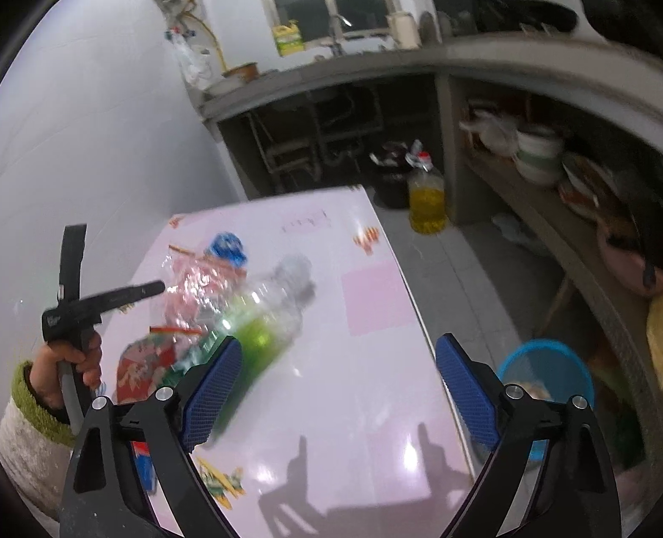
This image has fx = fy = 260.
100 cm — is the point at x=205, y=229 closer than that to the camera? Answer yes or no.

yes

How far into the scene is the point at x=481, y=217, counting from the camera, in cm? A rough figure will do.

I'd estimate 102 cm.

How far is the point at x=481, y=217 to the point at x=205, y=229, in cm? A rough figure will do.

I'd say 108 cm.

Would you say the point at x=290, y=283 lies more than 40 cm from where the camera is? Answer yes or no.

no

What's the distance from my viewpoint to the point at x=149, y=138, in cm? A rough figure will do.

That's 60 cm.

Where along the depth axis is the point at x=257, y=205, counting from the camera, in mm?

The point at x=257, y=205 sits about 562 mm away.

